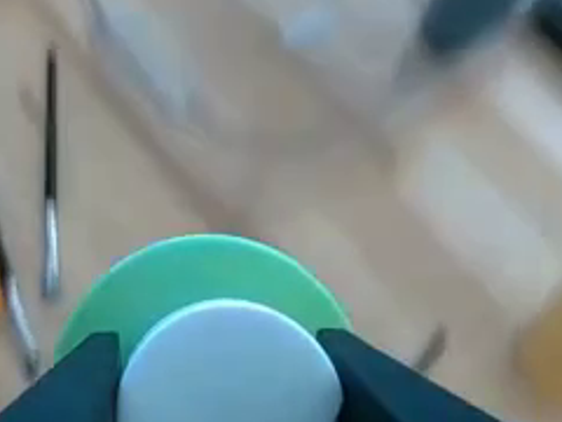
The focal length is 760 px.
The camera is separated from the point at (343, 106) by 17.8 inches.
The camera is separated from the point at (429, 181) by 17.3 inches.
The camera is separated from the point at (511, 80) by 18.7 inches.
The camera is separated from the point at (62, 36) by 17.5 inches.
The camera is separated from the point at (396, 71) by 18.4 inches.
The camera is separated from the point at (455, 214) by 17.0 inches.
